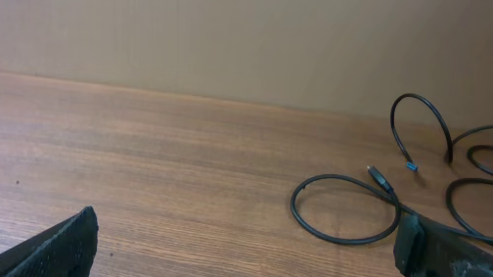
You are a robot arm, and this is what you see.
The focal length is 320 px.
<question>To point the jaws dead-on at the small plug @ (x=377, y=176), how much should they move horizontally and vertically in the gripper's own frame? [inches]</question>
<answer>right 6.5 inches, down 7.1 inches</answer>
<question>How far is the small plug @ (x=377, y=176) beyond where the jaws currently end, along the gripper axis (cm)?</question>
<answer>about 27.8 centimetres</answer>
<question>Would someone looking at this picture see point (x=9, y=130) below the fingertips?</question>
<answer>no</answer>
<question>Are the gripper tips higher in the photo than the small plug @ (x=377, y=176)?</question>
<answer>no</answer>
